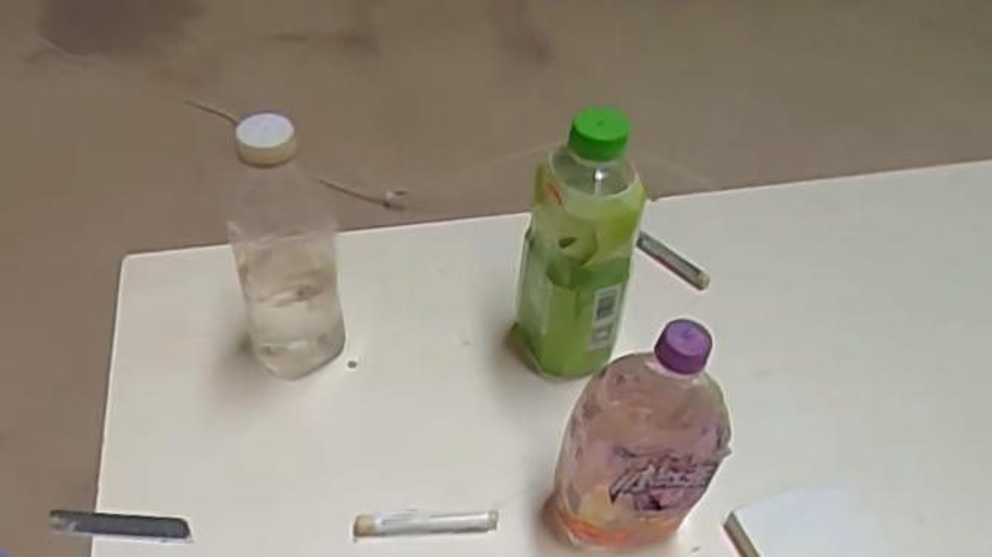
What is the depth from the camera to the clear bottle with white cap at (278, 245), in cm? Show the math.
Edge pixels: (255, 113), (310, 373)
Actual size parallel to the image plane ≈ 20.5 cm
Size in the image = sqrt((310 - 255)^2 + (373 - 113)^2) = 266 px
Focal length ≈ 860 px
Depth = focal length * actual size / size in the image = 860 * 20.5 / 266 = 66.3 cm
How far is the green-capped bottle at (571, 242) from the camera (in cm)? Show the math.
Edge pixels: (604, 106), (557, 378)
Actual size parallel to the image plane ≈ 20.9 cm
Size in the image = sqrt((604 - 557)^2 + (378 - 106)^2) = 276 px
Depth = focal length * actual size / size in the image = 860 * 20.9 / 276 = 65.1 cm
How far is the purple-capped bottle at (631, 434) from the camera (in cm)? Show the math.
Edge pixels: (705, 327), (573, 543)
Actual size parallel to the image plane ≈ 16.5 cm
Size in the image = sqrt((705 - 573)^2 + (543 - 327)^2) = 253 px
Depth = focal length * actual size / size in the image = 860 * 16.5 / 253 = 56.1 cm
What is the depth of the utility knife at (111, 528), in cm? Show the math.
Edge pixels: (49, 521), (191, 531)
Actual size parallel to the image plane ≈ 10.1 cm
Size in the image = sqrt((191 - 49)^2 + (531 - 521)^2) = 142 px
Depth = focal length * actual size / size in the image = 860 * 10.1 / 142 = 61.2 cm
